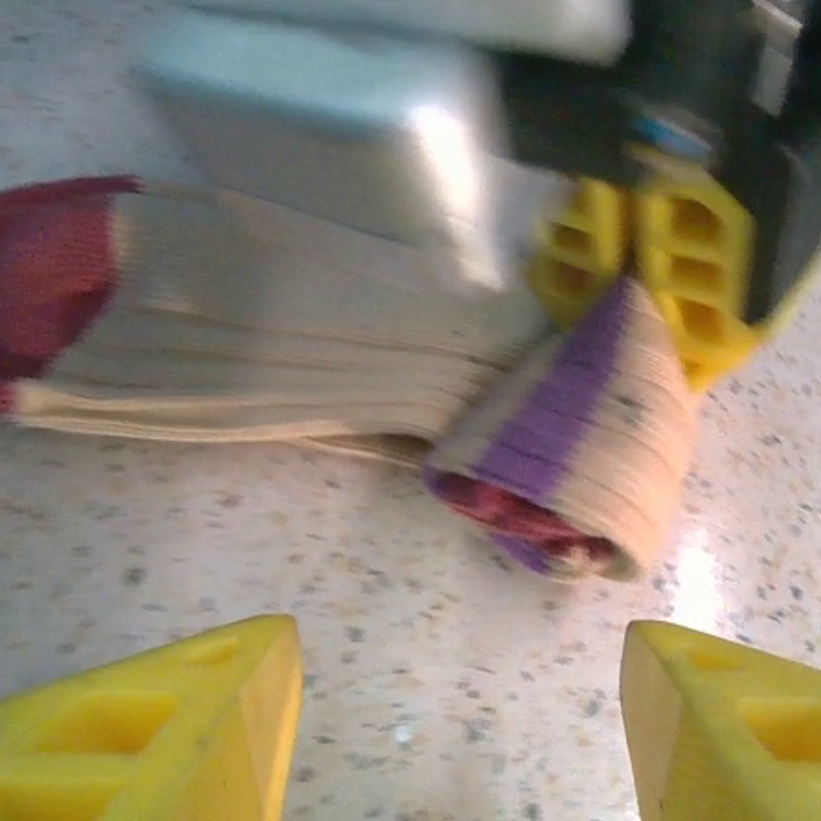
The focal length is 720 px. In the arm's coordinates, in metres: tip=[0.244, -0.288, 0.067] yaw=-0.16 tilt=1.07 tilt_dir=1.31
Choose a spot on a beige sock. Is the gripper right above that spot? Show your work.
Beige sock: pixel (230, 353)
Going straight down, the gripper lands at: (412, 728)
Gap right in the image ≈ -0.049 m
Gap up in the image ≈ 0.081 m
Image right, in the arm's axes = (cos(yaw), sin(yaw)) = (cos(-0.16), sin(-0.16)) = (0.987, -0.159)
Image up, in the arm's axes = (-sin(yaw), cos(yaw)) = (0.159, 0.987)
Move = gap right * image right + gap up * image up = -0.049 * (0.987, -0.159) + 0.081 * (0.159, 0.987) = (-0.035, 0.088) m
Goal = tip + move = (0.244, -0.288) + (-0.035, 0.088) = (0.209, -0.200) m
Distance to move = sqrt((-0.035)^2 + 0.088^2) = 0.095 m
Lined up (within 0.02 m)? 0.095 >= 0.02, so no
